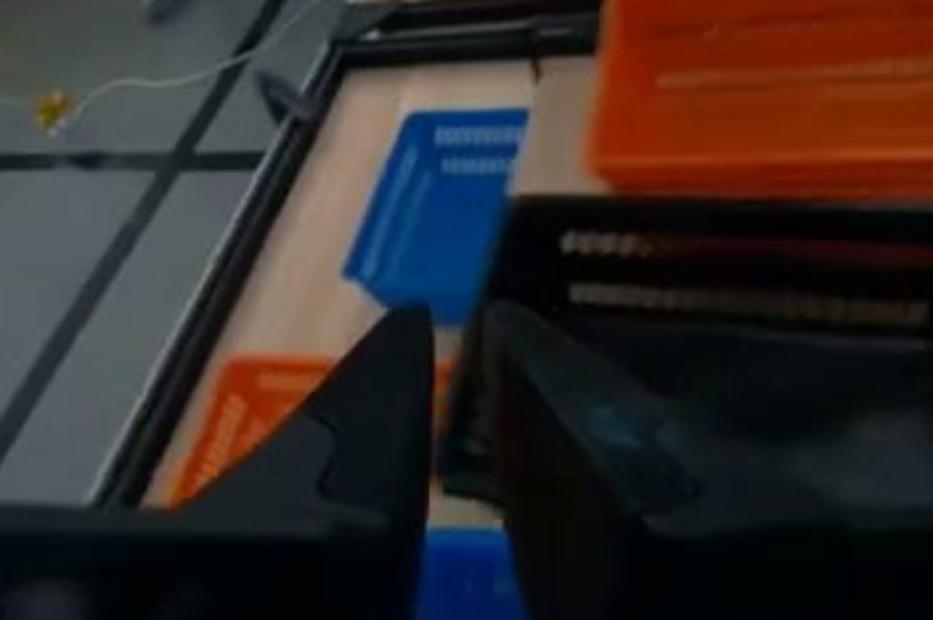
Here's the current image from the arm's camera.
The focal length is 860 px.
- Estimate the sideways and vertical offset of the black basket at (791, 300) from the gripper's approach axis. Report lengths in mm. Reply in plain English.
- The sideways and vertical offset from the gripper's axis to the black basket at (791, 300) is 126mm to the right and 78mm down.
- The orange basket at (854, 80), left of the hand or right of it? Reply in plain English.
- With the gripper as reference, the orange basket at (854, 80) sits to the right.
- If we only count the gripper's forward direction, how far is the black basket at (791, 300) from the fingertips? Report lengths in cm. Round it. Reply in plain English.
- The approach-axis offset between the TCP and the black basket at (791, 300) is 17cm.
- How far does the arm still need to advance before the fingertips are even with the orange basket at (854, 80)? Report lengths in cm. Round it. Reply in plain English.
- The along-axis distance from the fingertips to the orange basket at (854, 80) works out to 26cm.
